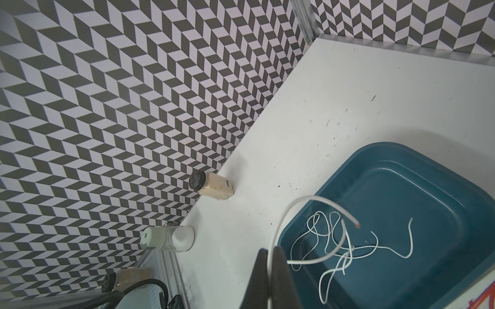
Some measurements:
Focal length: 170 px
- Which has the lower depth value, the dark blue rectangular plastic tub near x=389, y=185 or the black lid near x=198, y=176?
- The dark blue rectangular plastic tub.
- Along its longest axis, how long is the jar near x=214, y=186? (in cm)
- Approximately 11.2cm.
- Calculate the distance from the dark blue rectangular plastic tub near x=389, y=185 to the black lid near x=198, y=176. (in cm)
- Approximately 36.3cm.
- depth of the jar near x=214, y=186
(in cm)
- Approximately 41.4cm.
